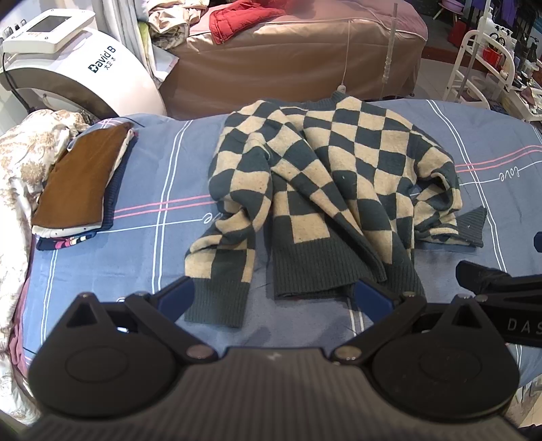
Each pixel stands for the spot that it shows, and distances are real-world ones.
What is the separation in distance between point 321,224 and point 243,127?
0.909 feet

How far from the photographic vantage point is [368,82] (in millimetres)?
1195

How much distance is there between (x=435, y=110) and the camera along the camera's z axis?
54.1 cm

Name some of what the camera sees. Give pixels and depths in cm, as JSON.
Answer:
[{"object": "white domed machine", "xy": [81, 74], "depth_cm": 58.2}, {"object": "brown folded garment", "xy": [78, 179], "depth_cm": 49.4}]

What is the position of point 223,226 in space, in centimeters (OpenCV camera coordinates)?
(-8.4, 0.9, 40.6)

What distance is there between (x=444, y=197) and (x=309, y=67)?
1.04 metres

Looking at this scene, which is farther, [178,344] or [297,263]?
[297,263]

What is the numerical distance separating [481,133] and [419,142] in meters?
0.26

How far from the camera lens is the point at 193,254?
1.349 ft

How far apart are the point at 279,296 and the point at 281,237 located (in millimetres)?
95

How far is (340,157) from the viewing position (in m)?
0.44

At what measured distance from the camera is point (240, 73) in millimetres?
1127

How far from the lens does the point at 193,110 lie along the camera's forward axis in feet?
4.24

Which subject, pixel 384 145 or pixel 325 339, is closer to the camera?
pixel 325 339

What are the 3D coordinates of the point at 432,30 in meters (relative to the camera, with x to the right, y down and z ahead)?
(1.901, -2.316, 1.984)

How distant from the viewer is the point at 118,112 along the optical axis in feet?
2.47

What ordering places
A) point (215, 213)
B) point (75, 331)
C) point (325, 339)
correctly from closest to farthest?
point (75, 331), point (325, 339), point (215, 213)

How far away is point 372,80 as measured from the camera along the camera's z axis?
3.882 ft
